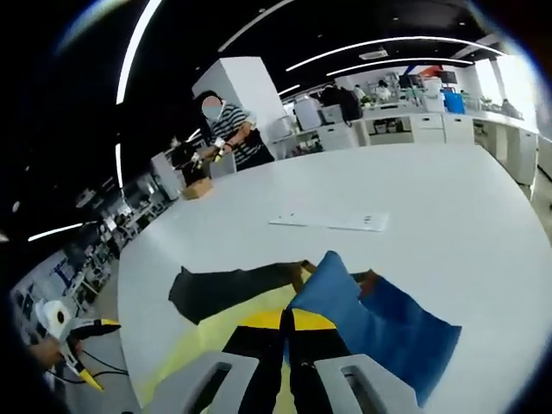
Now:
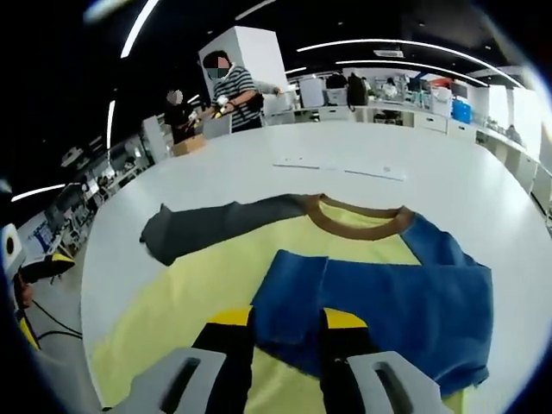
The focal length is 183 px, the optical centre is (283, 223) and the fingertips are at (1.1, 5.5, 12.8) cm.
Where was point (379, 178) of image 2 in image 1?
[359, 231]
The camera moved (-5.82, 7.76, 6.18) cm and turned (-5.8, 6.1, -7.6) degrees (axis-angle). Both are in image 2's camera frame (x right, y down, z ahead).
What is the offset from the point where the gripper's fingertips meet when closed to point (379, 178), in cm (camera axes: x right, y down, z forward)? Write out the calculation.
Same point in image 1: (359, 231)
Lens distortion: too large to triangulate
Depth by eye ≈ 28.2 cm
Right of the camera ≈ 16.7 cm
Down from the camera ≈ -7.9 cm
Offset = (right, down, depth) - fingertips = (16.7, -7.9, 28.2) - (1.1, 5.5, 12.8) = (15.6, -13.4, 15.4) cm
Between the fingers? no
